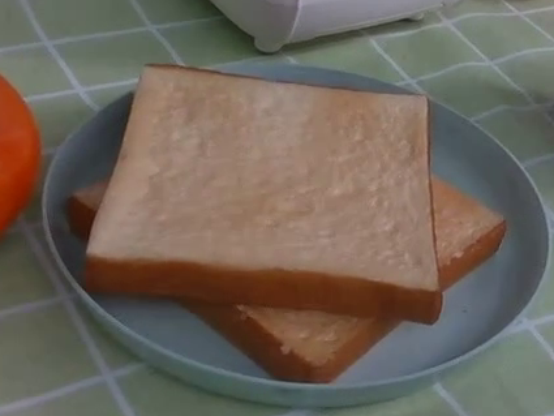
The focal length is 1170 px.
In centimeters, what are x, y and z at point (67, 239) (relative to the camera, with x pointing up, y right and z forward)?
(-1.0, -7.2, 43.0)

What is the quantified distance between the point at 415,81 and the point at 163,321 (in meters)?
0.205

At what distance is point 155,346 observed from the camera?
0.381 m

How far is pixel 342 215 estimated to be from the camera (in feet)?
1.371

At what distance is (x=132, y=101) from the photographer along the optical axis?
0.453 m

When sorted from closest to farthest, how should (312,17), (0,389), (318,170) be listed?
(0,389)
(318,170)
(312,17)

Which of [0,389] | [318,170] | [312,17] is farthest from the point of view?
[312,17]

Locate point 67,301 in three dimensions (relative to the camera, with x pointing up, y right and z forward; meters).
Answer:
(-0.031, -0.070, 0.420)

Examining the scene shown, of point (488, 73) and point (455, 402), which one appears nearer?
point (455, 402)

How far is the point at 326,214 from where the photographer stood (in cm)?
41.7

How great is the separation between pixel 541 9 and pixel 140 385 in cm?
34.2

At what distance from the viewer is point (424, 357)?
409 millimetres

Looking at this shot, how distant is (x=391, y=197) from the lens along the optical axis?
0.428m

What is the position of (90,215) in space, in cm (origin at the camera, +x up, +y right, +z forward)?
(-0.2, -6.4, 42.8)

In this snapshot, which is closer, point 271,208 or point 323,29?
point 271,208

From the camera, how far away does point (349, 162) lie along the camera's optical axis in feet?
1.449

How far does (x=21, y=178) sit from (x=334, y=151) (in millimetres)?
112

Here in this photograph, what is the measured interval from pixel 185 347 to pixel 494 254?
5.06 inches

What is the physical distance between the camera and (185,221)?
406mm

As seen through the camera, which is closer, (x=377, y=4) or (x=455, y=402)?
(x=455, y=402)

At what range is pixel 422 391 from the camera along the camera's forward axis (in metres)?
0.403

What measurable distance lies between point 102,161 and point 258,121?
61mm

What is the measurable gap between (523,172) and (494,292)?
61mm
